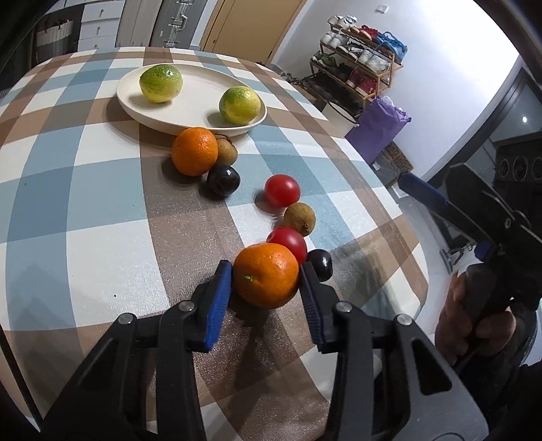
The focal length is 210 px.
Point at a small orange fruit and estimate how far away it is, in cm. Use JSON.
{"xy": [194, 150], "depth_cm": 16.5}
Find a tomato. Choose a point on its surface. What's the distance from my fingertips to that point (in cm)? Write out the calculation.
Where the fingertips would meet: at (265, 267), depth ≈ 13.1 cm
Tomato: at (283, 192), depth ≈ 20.0 cm
Ahead = object depth − fingertip depth = 20.0 − 13.1 = 6.9 cm
Right of the fingertips ≈ 1.7 cm
Down from the fingertips ≈ -5.5 cm
Distance = √(ahead² + right² + down²) = √(6.9² + 1.7² + (-5.5)²) = 9.0 cm
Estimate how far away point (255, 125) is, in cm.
24.1
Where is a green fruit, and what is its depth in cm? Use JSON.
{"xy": [161, 83], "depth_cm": 19.7}
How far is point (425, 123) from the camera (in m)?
1.213
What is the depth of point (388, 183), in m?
1.496
